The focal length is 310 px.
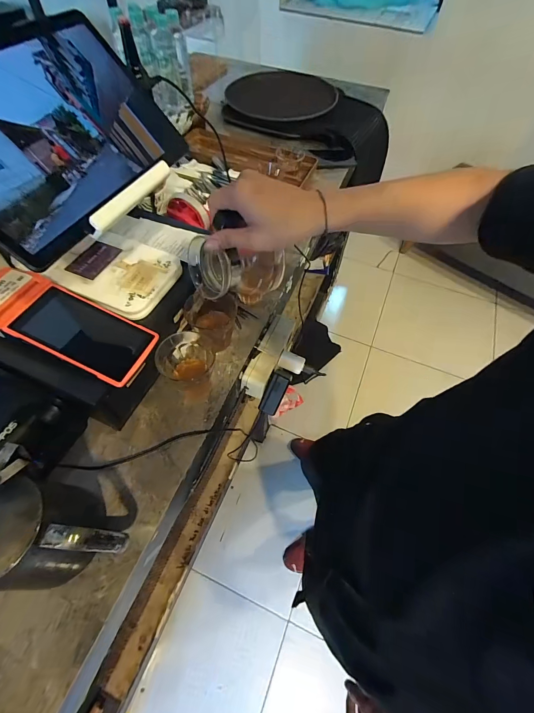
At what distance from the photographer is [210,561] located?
1.096 m

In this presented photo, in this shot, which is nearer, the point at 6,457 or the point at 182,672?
the point at 6,457

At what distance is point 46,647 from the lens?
0.321 metres

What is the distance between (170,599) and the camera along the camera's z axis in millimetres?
682

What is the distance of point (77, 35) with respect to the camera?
315 millimetres

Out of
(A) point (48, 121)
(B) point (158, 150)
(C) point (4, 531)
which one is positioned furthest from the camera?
(B) point (158, 150)

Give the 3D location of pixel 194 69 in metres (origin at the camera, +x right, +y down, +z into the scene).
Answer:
(-0.248, -0.981, 1.075)

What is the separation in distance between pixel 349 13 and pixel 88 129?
198.1 centimetres

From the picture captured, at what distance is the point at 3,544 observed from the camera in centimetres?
25.7

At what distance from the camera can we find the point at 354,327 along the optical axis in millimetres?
1586

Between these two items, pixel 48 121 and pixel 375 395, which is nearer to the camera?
pixel 48 121

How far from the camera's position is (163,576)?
27.75 inches

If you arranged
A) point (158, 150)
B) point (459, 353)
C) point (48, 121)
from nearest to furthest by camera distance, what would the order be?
point (48, 121), point (158, 150), point (459, 353)

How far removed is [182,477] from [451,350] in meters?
1.481

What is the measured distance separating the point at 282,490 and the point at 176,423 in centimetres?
88.4

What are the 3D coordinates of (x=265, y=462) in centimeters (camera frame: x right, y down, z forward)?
(-0.4, 42.4, 125.1)

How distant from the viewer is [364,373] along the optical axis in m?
1.566

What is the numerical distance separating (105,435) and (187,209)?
418 millimetres

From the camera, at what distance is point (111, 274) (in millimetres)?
438

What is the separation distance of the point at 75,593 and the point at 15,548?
134mm

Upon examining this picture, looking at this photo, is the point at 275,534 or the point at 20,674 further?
the point at 275,534

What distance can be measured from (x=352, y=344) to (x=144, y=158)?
137.3cm

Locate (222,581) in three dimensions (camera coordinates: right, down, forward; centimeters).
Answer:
(-15.2, 76.6, 106.8)
